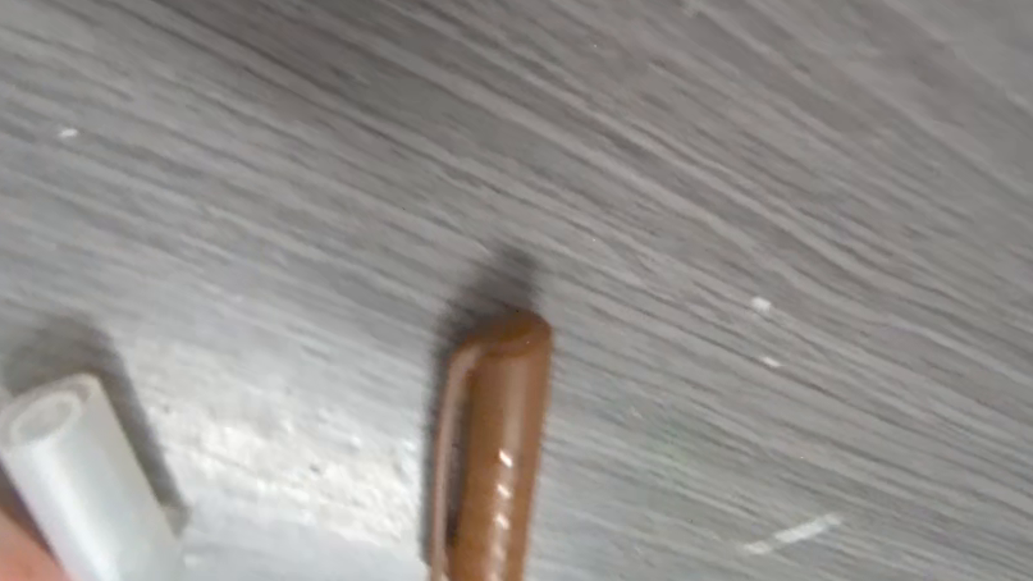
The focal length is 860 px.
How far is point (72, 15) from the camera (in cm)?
11.0
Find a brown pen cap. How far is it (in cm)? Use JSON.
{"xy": [497, 384], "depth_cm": 13.4}
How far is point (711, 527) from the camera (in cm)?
17.4
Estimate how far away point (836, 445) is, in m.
0.17
